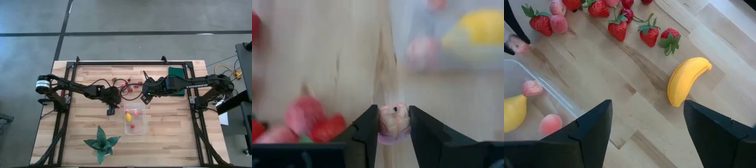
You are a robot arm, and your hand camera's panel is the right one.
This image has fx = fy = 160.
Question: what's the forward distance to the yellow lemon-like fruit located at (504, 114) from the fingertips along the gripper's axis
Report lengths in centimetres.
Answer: 8.5 cm

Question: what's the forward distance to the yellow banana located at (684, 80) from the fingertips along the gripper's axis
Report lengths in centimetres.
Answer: 13.1 cm

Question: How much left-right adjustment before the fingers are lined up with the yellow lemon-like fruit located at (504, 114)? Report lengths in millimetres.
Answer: 190 mm left

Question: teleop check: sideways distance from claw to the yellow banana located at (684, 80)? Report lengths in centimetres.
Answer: 6.1 cm right

